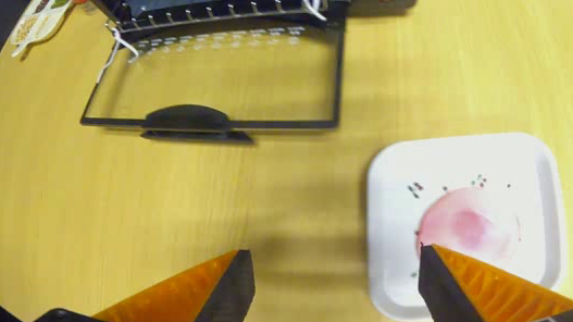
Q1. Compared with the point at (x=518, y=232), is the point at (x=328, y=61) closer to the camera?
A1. no

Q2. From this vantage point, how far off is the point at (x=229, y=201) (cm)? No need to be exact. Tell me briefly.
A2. Approximately 31 centimeters.

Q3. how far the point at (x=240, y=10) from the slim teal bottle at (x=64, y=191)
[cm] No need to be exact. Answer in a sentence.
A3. I can't find the slim teal bottle in this picture.

